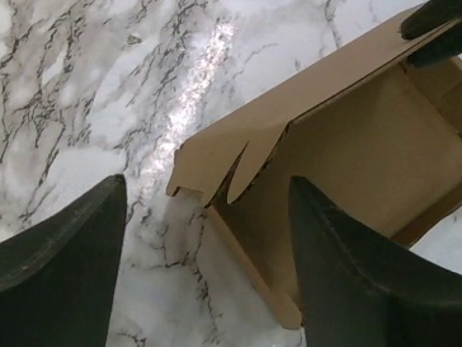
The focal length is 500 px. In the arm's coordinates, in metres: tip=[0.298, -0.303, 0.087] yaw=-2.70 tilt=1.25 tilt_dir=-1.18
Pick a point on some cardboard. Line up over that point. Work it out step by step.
Cardboard: at (395, 139)
Spot straight below the gripper: (191, 227)
Offset right in the picture: about 0.096 m
Offset up in the picture: about 0.043 m
Picture right, in the arm's axes = (cos(yaw), sin(yaw)) = (cos(-2.70), sin(-2.70)) = (-0.904, -0.427)
Picture up, in the arm's axes = (-sin(yaw), cos(yaw)) = (0.427, -0.904)
Move = offset right * picture right + offset up * picture up = 0.096 * (-0.904, -0.427) + 0.043 * (0.427, -0.904) = (-0.068, -0.080) m
Target = tip + move = (0.298, -0.303) + (-0.068, -0.080) = (0.230, -0.383) m
Distance to move = sqrt((-0.068)^2 + (-0.080)^2) = 0.105 m
Already lined up (within 0.02 m)? 0.105 >= 0.02, so no
